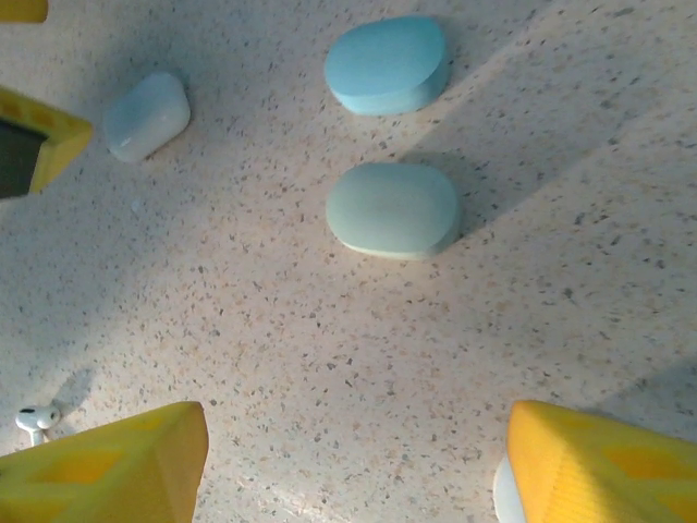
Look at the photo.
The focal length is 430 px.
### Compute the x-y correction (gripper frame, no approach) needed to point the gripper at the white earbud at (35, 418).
19.2 cm to the left; 12.3 cm down

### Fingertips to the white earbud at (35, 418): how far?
roughly 25.7 cm

